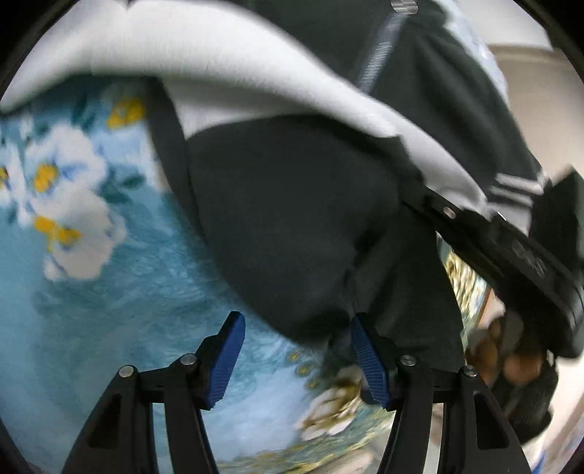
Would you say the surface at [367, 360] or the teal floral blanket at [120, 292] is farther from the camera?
teal floral blanket at [120, 292]
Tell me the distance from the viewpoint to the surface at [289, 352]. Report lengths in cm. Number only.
19.2
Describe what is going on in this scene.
A cloth item with a pale band lies bunched up over a flower-patterned fabric. Black gripper jaws reach in from the bottom edge, and another black mechanical part comes in from the right, touching or close to the cloth.
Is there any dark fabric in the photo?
Yes, there is dark fabric in the photo.
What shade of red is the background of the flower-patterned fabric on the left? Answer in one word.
Blue
